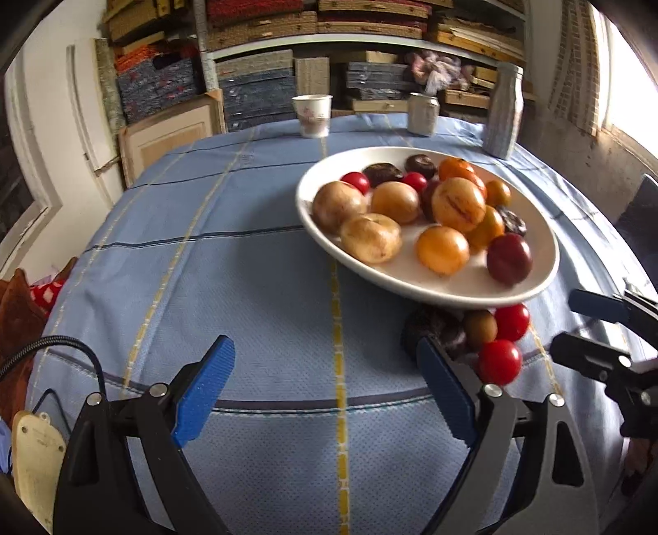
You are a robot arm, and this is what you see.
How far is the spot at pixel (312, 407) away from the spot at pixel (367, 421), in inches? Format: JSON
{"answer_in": 1.2}
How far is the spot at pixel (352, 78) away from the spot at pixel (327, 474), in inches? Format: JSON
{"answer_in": 55.8}
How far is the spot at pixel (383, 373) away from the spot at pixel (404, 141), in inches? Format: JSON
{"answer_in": 16.8}
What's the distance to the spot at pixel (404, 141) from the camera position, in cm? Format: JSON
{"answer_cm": 41.7}
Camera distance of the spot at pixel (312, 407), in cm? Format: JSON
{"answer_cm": 12.9}
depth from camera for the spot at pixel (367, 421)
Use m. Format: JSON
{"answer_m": 0.121}
